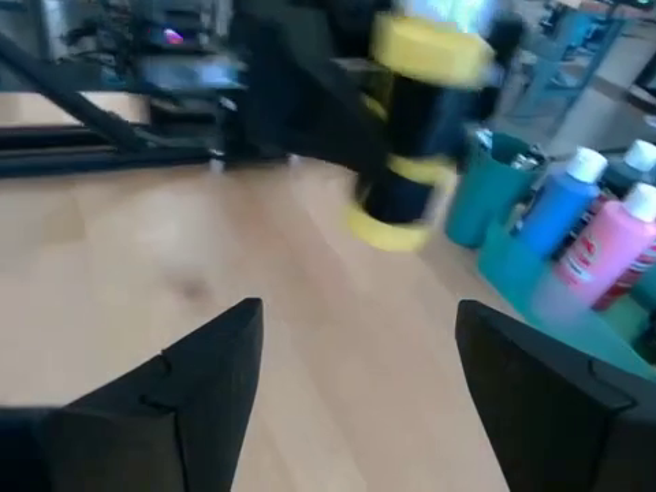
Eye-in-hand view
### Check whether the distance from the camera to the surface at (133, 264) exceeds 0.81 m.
No.

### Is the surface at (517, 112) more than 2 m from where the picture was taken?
Yes.

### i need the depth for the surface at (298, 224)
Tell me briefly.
0.502 m or so.

